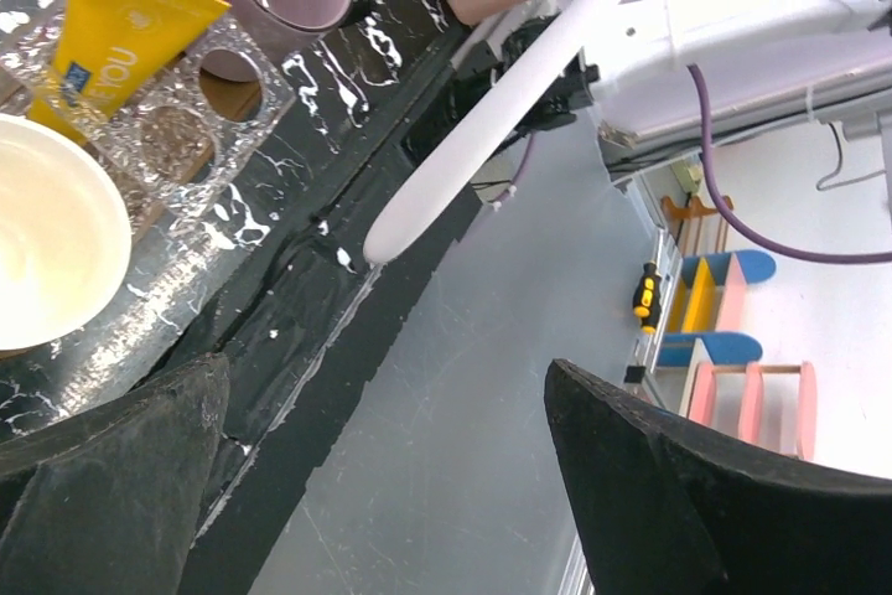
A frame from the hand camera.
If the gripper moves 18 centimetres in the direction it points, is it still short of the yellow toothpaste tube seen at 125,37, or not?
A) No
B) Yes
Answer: A) No
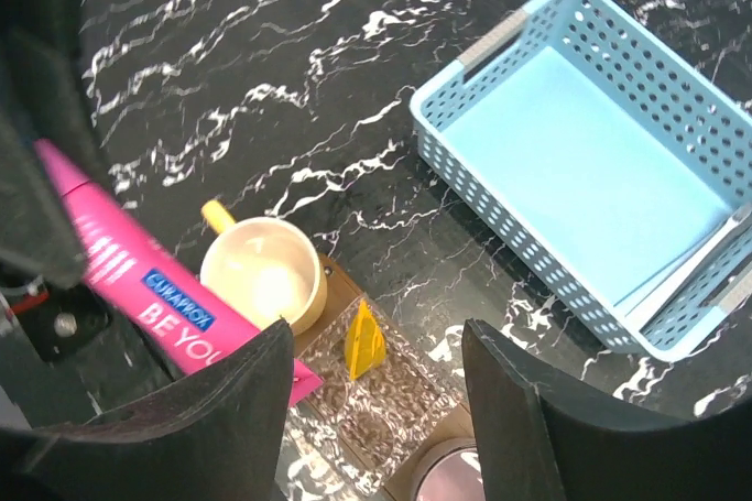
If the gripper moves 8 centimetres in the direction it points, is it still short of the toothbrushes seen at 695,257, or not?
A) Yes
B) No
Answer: A) Yes
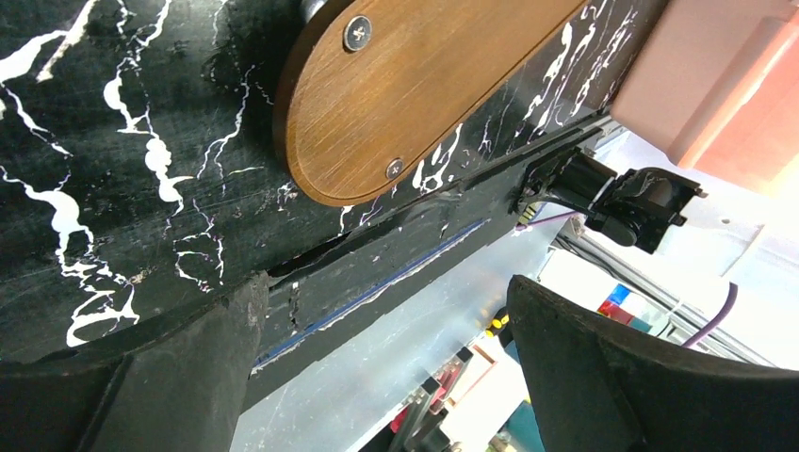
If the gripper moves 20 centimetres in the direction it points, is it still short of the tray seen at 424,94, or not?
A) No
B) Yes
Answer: A) No
